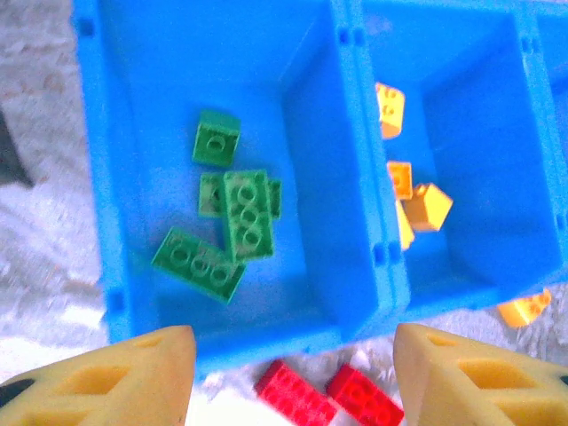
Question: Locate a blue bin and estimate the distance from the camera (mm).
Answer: (98, 177), 166mm

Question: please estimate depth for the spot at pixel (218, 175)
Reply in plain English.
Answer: About 266mm from the camera.

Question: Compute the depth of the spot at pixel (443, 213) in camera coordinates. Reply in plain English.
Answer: Roughly 315mm.

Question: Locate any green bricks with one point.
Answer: (244, 213)

